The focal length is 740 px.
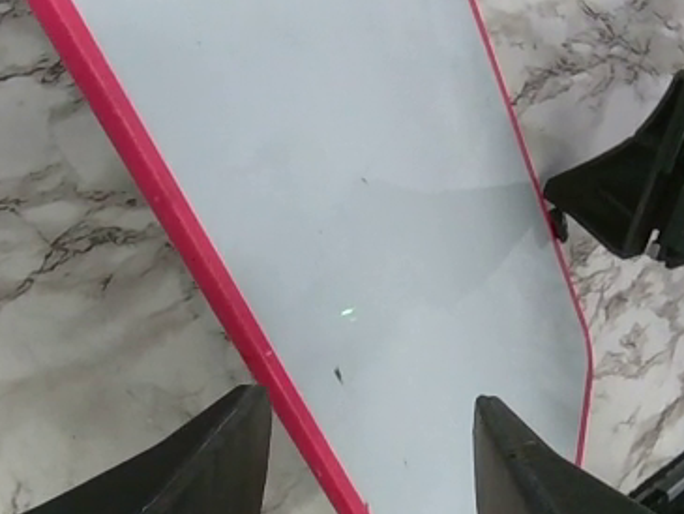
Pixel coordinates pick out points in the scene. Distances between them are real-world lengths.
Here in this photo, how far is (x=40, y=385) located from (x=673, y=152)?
0.311 meters

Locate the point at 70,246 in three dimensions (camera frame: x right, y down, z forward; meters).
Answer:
(-0.113, -0.004, 0.316)

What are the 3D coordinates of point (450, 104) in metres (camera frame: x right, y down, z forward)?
(0.051, -0.070, 0.343)

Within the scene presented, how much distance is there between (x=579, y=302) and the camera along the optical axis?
49.2 centimetres

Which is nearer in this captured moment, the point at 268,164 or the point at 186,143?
the point at 186,143

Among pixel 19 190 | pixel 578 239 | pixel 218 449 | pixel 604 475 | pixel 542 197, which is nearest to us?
pixel 218 449

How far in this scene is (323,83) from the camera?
0.773ft

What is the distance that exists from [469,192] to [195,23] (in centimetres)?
19.0

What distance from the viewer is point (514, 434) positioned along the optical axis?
0.372ft

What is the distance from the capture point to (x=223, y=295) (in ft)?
0.545

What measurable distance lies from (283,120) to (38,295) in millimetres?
158

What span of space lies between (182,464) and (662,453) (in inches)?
22.16

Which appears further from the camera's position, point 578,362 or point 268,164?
point 578,362

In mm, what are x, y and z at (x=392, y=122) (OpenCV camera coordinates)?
(19, -49, 278)

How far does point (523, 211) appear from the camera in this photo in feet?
1.387

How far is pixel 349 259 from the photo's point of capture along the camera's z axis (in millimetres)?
225

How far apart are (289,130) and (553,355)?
0.274m

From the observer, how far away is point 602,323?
1.676ft

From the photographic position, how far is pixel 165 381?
34.2cm

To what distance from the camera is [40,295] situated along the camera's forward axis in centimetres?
31.1

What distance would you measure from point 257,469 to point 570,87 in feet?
1.310

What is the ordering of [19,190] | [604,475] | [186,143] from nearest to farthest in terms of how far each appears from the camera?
1. [186,143]
2. [19,190]
3. [604,475]

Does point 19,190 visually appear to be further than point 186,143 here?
Yes
